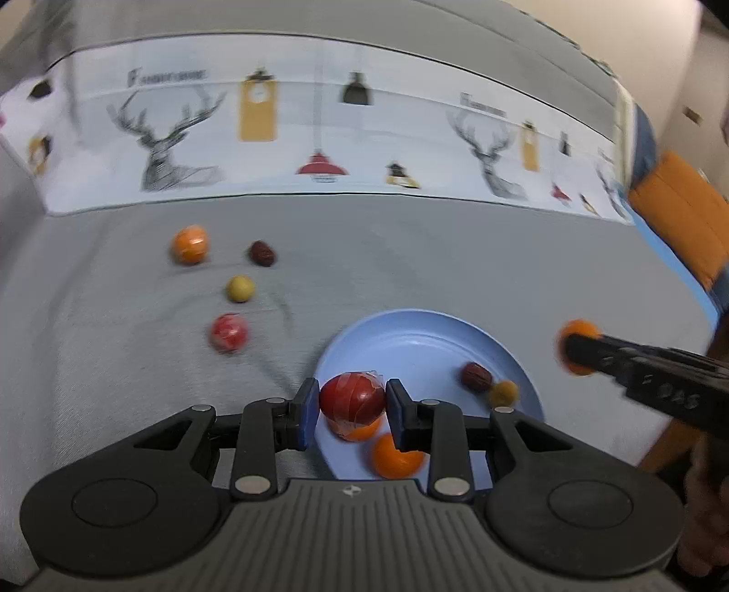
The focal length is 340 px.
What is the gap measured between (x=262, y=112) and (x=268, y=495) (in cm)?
55.6

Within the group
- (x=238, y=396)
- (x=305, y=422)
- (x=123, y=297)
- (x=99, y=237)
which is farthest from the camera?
(x=99, y=237)

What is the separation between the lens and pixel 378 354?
29.5 centimetres

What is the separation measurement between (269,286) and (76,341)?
0.202 metres

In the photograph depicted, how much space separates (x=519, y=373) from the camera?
0.948 ft

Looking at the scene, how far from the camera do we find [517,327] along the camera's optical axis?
0.369 m

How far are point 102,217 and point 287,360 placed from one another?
0.317 metres

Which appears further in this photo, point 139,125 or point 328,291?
point 139,125

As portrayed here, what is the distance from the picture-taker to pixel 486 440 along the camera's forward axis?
9.1cm

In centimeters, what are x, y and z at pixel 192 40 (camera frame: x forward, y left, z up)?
(36.9, 25.7, 41.7)

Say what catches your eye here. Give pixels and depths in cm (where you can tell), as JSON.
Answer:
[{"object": "blue plate", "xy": [423, 346], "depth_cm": 31.3}, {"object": "grey tablecloth", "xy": [455, 255], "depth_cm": 43.9}, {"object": "small yellow fruit", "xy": [503, 392], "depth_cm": 27.1}, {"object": "red wrapped fruit", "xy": [351, 397], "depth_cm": 14.1}, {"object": "dark red date", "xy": [475, 375], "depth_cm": 28.6}, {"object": "orange-padded chair", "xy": [679, 214]}]

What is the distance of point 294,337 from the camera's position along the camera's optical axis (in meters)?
0.299

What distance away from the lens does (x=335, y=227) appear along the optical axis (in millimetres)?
425

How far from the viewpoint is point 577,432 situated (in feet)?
0.912

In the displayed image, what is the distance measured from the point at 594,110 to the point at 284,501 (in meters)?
1.202

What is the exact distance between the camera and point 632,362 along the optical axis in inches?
4.63

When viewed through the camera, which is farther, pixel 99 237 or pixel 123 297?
pixel 99 237

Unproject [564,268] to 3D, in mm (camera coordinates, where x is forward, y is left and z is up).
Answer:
(497, -356, 59)
